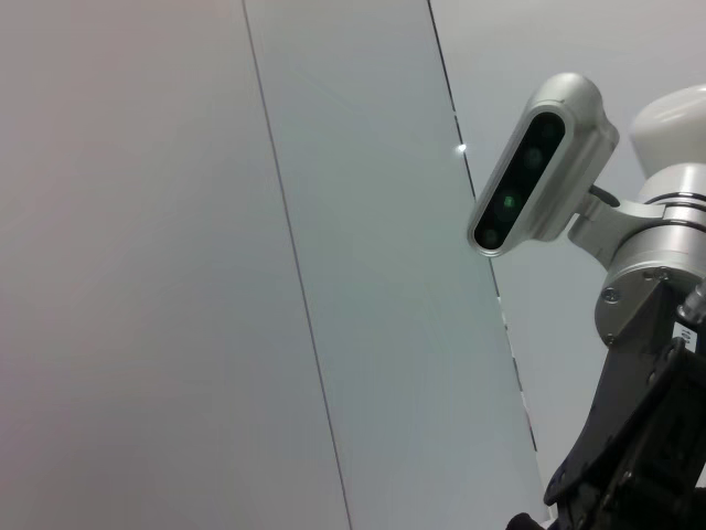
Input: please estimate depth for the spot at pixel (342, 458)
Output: 60.4 cm.
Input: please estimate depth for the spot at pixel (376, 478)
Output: 63.5 cm.
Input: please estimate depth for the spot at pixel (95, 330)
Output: 44.2 cm.
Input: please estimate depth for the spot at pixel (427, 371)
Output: 73.3 cm.
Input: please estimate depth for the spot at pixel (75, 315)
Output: 43.4 cm.
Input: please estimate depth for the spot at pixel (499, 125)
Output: 84.6 cm.
